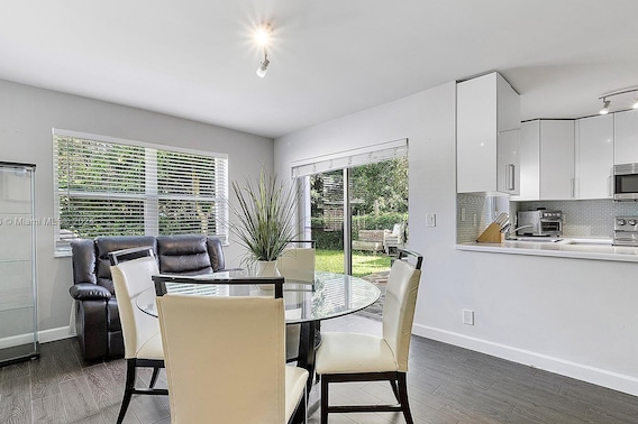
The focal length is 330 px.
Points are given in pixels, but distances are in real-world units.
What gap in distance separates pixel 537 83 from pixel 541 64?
1.47ft

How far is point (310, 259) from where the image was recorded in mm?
2963

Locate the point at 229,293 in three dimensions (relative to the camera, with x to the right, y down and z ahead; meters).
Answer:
(-0.60, 0.55, 2.18)

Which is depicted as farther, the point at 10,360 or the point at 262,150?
the point at 262,150

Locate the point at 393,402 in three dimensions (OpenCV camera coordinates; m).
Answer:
(0.48, 1.23, 2.10)

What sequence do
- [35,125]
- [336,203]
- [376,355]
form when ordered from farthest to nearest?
[336,203], [35,125], [376,355]

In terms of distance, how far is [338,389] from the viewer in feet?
7.46

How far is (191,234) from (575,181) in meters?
4.87

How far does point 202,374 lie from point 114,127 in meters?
3.41

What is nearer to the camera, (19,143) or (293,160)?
(19,143)

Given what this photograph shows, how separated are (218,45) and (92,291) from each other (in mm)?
2194

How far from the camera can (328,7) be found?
1977mm

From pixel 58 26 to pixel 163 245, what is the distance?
2.15m

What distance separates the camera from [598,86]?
3260 mm

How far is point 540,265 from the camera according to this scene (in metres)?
2.70

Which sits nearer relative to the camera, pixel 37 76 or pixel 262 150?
pixel 37 76

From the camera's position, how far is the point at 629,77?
306cm

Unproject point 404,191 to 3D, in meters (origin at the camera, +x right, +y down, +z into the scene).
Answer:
(0.93, -0.22, 3.65)

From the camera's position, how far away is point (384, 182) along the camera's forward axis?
3919 mm

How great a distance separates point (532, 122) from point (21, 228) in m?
5.80

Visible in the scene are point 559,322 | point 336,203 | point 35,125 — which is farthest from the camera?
point 336,203

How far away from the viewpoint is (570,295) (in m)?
2.55

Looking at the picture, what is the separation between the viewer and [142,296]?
197 cm
